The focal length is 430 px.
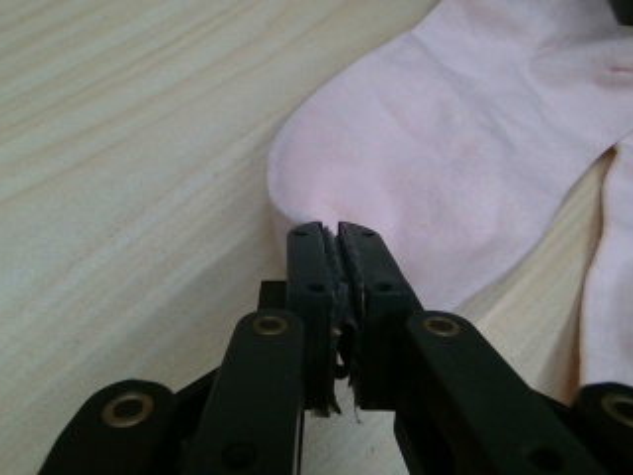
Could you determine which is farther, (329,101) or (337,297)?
(329,101)

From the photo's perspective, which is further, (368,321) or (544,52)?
(544,52)

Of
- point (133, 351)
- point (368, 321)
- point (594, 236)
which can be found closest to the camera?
point (368, 321)

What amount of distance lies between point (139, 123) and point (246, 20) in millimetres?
56

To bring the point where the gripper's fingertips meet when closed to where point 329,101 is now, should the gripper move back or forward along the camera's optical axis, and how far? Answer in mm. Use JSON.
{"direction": "forward", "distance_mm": 19}

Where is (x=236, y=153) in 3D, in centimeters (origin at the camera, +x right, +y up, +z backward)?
(-2.6, 2.7, -13.5)

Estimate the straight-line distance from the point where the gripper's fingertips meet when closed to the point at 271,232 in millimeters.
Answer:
23

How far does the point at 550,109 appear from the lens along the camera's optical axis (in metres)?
0.159

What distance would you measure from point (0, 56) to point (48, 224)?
0.196ft

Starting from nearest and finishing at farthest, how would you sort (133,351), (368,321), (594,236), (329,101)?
(368,321) → (133,351) → (329,101) → (594,236)

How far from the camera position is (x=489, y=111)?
0.147 meters

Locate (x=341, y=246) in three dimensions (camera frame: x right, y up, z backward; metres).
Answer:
(0.005, -0.002, -0.098)

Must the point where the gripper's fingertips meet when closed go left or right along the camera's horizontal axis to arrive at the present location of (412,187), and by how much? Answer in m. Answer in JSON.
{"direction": "right", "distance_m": 0.024}

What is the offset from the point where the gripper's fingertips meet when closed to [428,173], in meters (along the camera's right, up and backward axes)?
(0.029, 0.025, -0.016)

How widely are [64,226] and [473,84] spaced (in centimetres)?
14.0

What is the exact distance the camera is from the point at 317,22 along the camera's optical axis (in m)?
0.158

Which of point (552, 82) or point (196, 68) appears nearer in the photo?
point (196, 68)

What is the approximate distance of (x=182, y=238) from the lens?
12.2 centimetres

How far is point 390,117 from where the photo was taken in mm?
135

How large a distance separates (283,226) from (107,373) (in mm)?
60

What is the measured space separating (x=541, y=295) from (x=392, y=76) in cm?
8.6

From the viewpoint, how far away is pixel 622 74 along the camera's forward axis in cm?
17.7

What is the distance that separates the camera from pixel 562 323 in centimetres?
14.0

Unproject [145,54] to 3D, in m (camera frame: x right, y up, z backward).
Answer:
(-0.057, 0.061, -0.139)

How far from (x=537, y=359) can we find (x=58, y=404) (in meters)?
0.135

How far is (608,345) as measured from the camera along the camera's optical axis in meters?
0.140

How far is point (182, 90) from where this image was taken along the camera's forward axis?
13.8 cm
